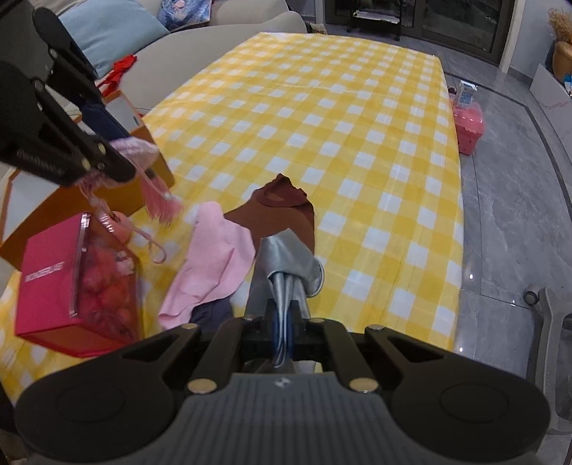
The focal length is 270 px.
Find the pink basket and give the pixel. 470,125
Find the distance between the red gift box and the camera. It's about 185 millimetres away.
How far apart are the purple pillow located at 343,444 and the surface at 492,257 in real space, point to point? I'd need a view that shows the purple pillow, and this one doesn't.
Locate the silver-grey cloth with one point. 284,258
